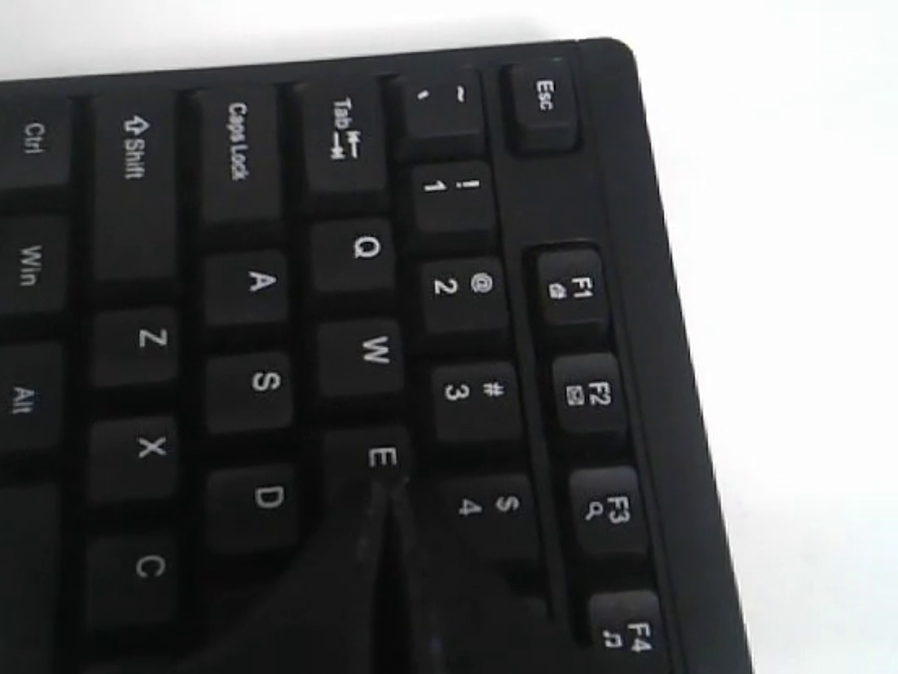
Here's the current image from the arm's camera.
Is the keyboard seen at x=151, y=246 inside 40 mm of the manipulator's finger tips? Yes or no? no
